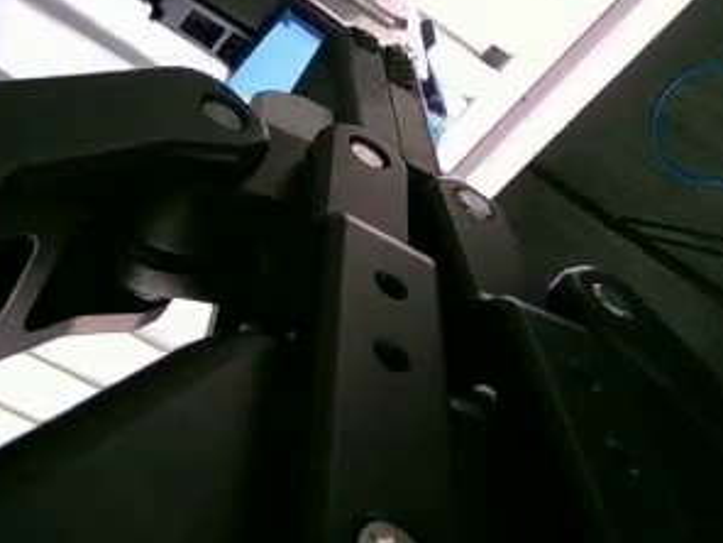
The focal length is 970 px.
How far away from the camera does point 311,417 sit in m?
0.078

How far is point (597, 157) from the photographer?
133.8 cm

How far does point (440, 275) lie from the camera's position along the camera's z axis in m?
0.115

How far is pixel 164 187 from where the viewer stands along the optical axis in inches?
4.21

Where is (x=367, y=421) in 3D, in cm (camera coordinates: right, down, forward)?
(0.0, 1.2, 7.9)

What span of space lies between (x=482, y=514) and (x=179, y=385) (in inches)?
1.09

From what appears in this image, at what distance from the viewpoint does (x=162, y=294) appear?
116mm

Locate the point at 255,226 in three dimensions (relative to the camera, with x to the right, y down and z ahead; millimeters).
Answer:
(-13, -5, 114)

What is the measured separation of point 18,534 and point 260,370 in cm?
2.9

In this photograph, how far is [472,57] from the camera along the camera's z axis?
360 millimetres

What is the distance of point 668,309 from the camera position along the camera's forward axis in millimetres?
1500

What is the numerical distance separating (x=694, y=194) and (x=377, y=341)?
1.376 meters

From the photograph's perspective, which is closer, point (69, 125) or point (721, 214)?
point (69, 125)

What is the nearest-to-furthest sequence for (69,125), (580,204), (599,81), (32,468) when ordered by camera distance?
(32,468)
(69,125)
(599,81)
(580,204)

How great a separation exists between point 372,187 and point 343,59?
0.042 m

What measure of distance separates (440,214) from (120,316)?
0.042 meters

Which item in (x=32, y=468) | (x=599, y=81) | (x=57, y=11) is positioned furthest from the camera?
(x=599, y=81)

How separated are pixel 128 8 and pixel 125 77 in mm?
252

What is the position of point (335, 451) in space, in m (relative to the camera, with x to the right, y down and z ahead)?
(-0.002, 0.013, 0.074)

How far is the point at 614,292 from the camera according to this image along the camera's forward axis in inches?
4.75

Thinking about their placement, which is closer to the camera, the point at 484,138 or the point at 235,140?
the point at 235,140

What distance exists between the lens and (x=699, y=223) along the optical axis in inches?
55.56

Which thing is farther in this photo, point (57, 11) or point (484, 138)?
point (484, 138)
